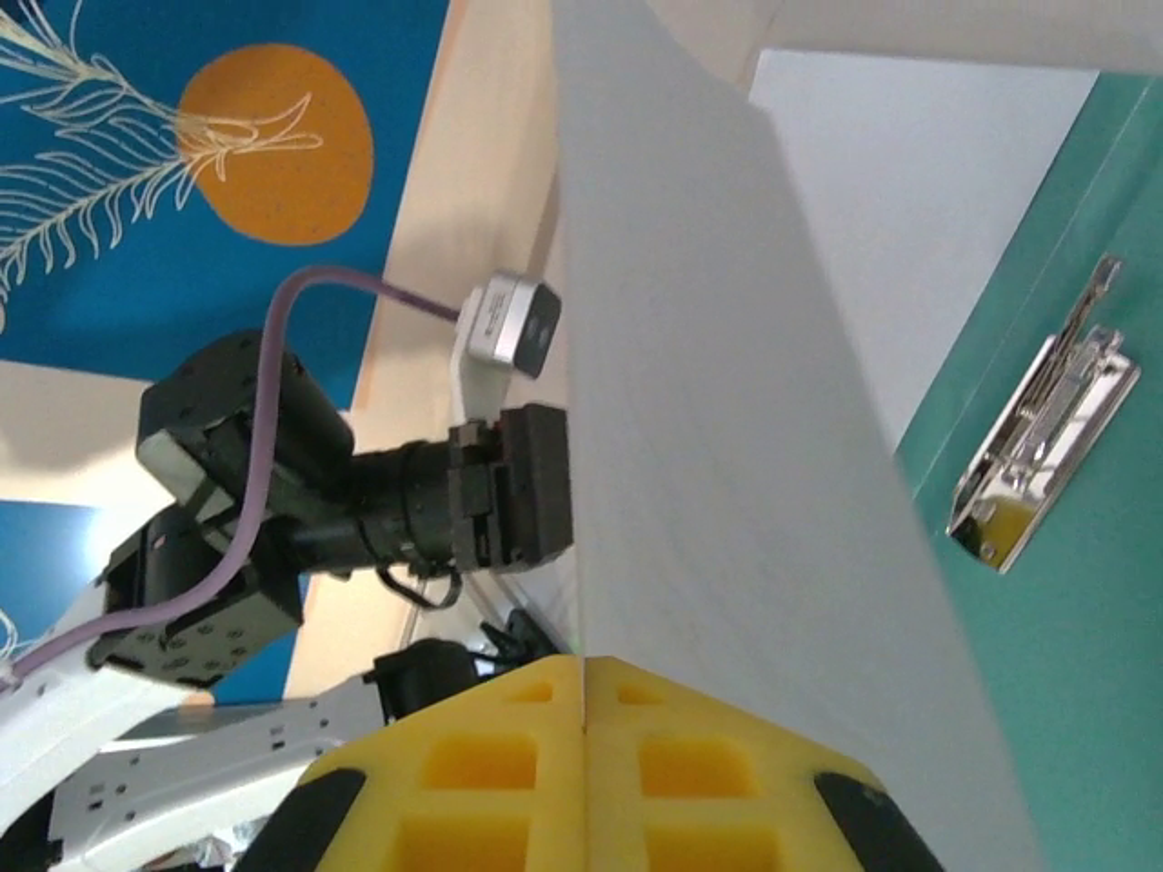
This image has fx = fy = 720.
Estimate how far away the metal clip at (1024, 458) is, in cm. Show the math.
Physical size ≈ 10.7 cm
Endpoints: (965, 549), (1111, 329)
Size in the image = sqrt((1111 - 965)^2 + (549 - 329)^2) = 264 px
Depth = focal length * physical size / size in the image = 720 * 10.7 / 264 = 29.2 cm
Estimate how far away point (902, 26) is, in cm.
38.6
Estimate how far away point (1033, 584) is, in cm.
29.5
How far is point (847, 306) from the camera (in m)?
0.390
